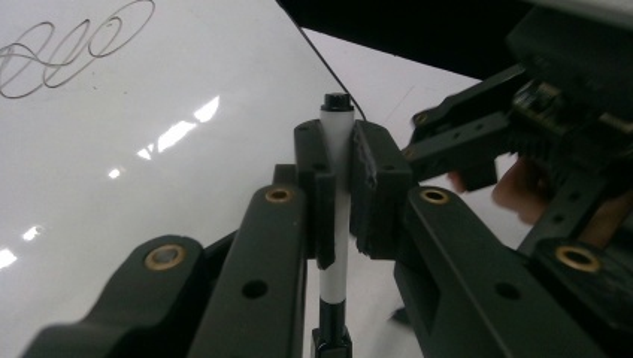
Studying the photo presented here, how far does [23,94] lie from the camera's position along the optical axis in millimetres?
162

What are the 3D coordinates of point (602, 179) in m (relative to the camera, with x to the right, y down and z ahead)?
(0.103, 0.000, 0.116)

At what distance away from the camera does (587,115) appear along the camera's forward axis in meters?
0.118

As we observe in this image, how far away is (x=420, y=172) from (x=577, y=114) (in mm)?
66

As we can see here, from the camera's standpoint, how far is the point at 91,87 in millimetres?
179

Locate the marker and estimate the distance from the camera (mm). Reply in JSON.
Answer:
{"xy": [338, 137], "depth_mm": 111}

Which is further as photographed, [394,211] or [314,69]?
[314,69]

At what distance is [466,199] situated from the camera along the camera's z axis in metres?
0.295

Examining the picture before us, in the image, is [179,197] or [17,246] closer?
[17,246]

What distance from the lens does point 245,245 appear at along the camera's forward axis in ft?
0.210

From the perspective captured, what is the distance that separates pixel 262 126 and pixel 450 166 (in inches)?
5.27

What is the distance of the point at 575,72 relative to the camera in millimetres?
102

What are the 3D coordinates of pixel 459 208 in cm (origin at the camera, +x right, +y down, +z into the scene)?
(3.4, 0.7, 7.7)

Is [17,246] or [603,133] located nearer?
[603,133]

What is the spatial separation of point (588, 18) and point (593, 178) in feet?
0.186

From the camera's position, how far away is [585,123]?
0.117 meters

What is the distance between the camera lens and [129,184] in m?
0.178

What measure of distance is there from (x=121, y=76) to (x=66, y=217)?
8.5 cm
